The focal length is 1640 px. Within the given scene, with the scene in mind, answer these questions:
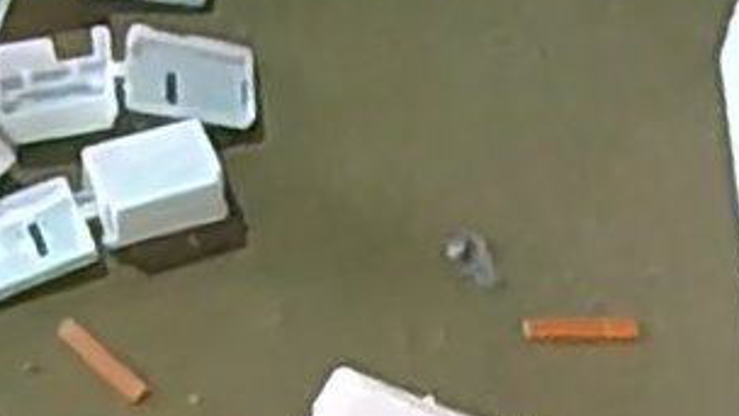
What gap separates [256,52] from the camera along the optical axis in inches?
13.77

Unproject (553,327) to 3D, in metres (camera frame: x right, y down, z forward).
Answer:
(0.036, 0.023, 0.324)

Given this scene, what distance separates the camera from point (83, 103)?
33.8cm

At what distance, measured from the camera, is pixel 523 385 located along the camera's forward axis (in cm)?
31.5

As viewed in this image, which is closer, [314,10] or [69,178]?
[69,178]

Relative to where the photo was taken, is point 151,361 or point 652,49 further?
point 652,49

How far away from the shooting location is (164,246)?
0.324 m

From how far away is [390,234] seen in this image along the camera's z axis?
0.331 m

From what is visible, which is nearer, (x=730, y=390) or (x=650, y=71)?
(x=730, y=390)

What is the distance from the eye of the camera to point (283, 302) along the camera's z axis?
32.0 centimetres

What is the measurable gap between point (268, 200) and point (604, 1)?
0.090m

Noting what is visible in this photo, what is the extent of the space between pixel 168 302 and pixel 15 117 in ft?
0.173

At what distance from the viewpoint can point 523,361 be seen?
12.55 inches

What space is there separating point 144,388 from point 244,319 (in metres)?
0.024

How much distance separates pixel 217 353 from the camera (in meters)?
0.314

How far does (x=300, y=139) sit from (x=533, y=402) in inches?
2.87

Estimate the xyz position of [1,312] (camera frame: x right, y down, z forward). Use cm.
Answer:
(-7.1, 2.0, 31.4)

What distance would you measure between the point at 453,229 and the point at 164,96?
65 mm

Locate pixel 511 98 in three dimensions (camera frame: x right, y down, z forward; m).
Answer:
(0.030, -0.023, 0.351)

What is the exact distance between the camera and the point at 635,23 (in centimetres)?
36.2
